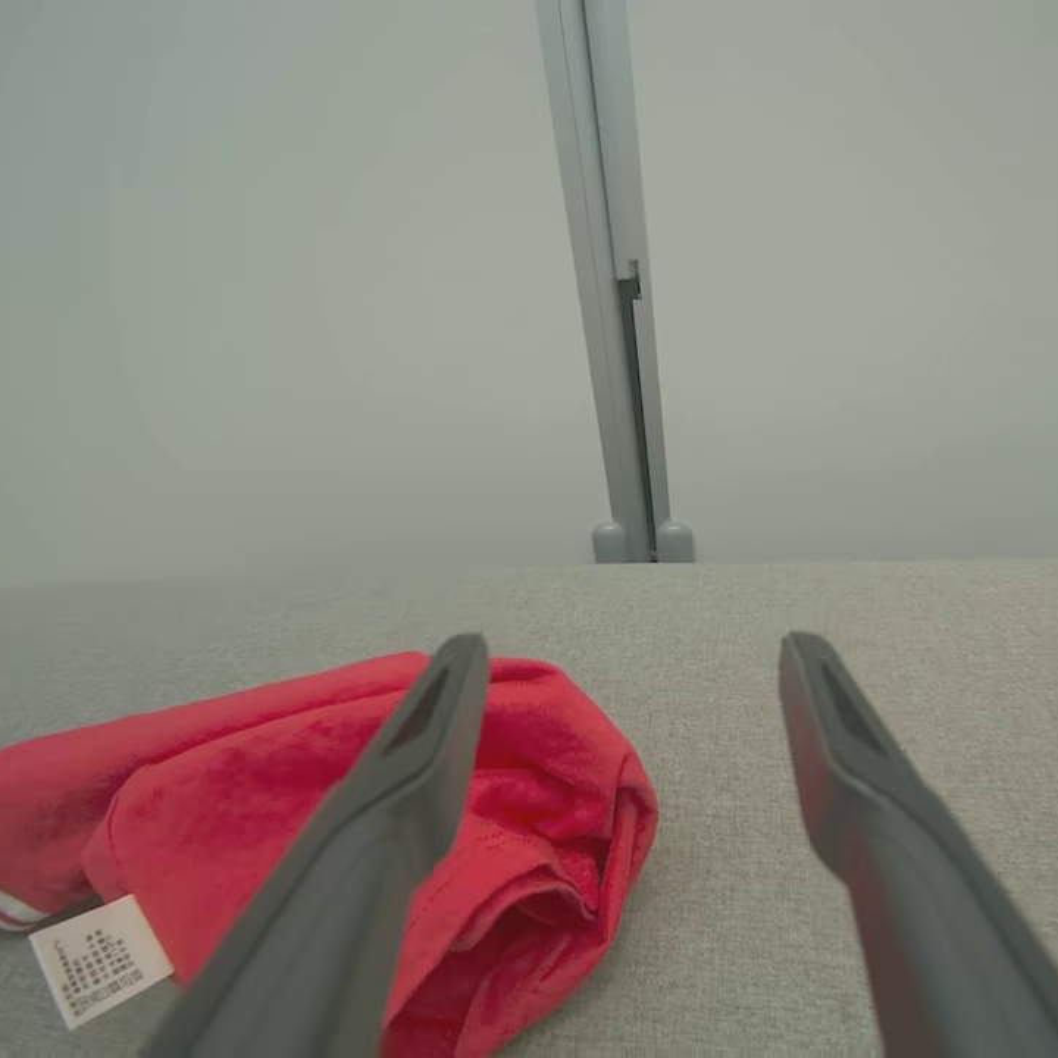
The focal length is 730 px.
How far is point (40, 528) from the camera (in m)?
0.958
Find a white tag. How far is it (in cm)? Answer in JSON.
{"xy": [102, 952], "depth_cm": 18.8}
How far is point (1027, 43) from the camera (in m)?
0.511
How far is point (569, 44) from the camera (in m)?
0.572
